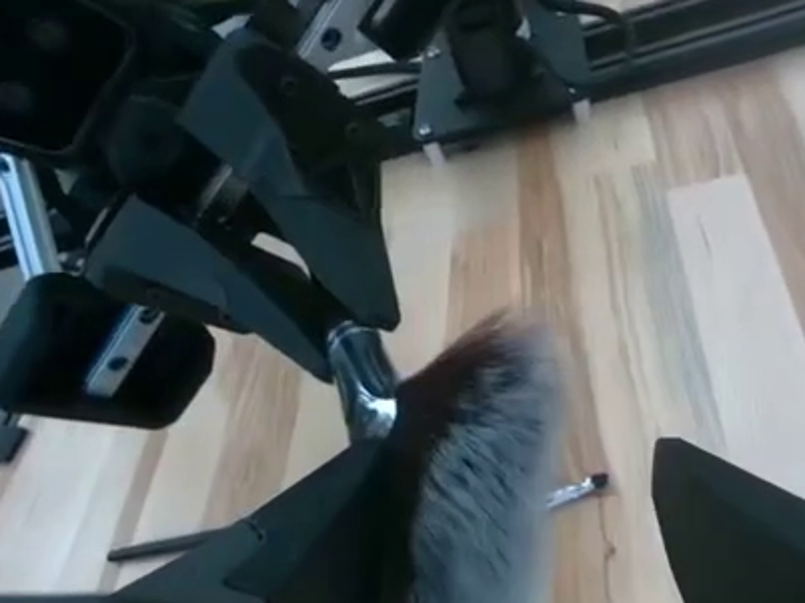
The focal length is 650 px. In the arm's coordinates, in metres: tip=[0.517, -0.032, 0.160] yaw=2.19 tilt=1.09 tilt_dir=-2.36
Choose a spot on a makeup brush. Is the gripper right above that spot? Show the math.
Makeup brush: pixel (477, 545)
Going straight down, the gripper lands at: (521, 458)
Error right in the image ≈ -0.007 m
Error up in the image ≈ -0.015 m
Image right, in the arm's axes = (cos(yaw), sin(yaw)) = (cos(2.19), sin(2.19)) = (-0.580, 0.814)
Image up, in the arm's axes = (-sin(yaw), cos(yaw)) = (-0.814, -0.580)
Move = error right · image right + error up · image up = -0.007 · (-0.580, 0.814) + (-0.015) · (-0.814, -0.580) = (0.016, 0.003) m
New position = tip + move = (0.517, -0.032) + (0.016, 0.003) = (0.533, -0.029) m
Length of the move = √(0.016² + 0.003²) = 0.016 m
Lined up (within 0.02 m)? 0.016 < 0.02, so yes
